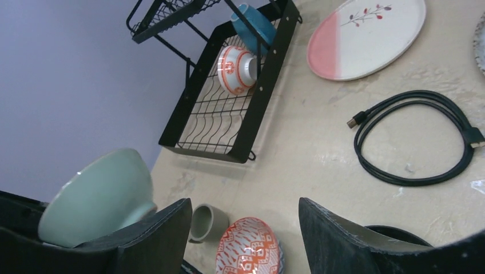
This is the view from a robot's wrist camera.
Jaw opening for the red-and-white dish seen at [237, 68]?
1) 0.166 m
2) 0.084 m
2
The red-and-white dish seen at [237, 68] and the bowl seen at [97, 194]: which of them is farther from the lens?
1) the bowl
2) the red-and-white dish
2
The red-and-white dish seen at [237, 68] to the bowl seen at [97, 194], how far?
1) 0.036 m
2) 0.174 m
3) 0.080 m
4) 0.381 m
4
